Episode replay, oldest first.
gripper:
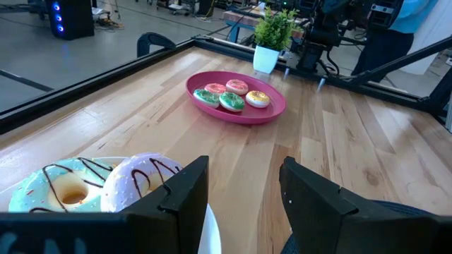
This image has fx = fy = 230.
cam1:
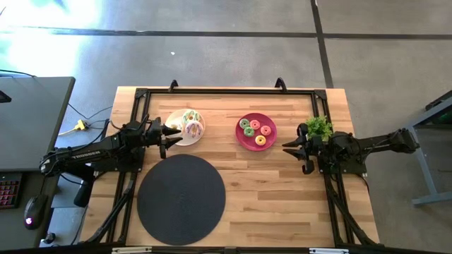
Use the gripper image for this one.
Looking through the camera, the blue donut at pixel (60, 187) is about 0.16 m away.
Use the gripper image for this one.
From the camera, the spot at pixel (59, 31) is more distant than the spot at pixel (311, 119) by 2.66 m.
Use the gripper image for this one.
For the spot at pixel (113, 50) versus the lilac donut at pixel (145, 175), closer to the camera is the lilac donut at pixel (145, 175).
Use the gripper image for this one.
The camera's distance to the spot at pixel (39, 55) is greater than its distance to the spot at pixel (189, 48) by 1.87 m.
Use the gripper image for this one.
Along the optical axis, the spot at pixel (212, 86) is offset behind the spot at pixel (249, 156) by 0.13 m.
